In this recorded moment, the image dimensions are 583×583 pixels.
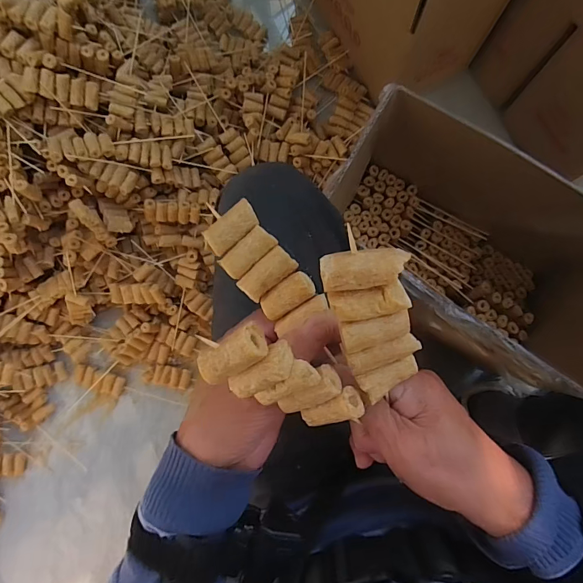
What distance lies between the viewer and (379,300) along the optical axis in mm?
194

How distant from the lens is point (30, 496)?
0.756 meters

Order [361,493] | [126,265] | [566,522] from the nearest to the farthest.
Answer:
1. [566,522]
2. [361,493]
3. [126,265]

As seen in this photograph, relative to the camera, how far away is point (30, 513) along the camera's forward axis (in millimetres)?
755

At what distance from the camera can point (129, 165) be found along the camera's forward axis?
65.0 centimetres

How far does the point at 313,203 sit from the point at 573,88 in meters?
0.523

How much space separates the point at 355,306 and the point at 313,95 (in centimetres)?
72.7

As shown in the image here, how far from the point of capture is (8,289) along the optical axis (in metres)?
0.661

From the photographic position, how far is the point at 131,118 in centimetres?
64.8

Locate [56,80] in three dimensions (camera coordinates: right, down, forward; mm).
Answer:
(-350, -315, 590)

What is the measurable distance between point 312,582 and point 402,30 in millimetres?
680

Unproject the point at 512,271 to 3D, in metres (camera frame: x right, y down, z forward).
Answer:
(0.379, -0.034, 0.679)

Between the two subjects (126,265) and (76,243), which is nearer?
(76,243)

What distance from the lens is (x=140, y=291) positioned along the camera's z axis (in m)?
0.709

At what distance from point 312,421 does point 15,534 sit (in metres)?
0.830

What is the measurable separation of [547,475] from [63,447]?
805mm

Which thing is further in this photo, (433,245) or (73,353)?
(73,353)

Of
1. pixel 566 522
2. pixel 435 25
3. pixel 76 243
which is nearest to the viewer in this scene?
pixel 566 522

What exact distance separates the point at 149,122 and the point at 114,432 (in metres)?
0.583

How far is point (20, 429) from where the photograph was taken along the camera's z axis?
74.2 cm

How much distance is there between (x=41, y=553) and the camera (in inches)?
29.41

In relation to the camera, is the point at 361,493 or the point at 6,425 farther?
the point at 6,425

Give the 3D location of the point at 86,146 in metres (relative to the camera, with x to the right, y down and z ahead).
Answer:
(-0.318, -0.225, 0.614)
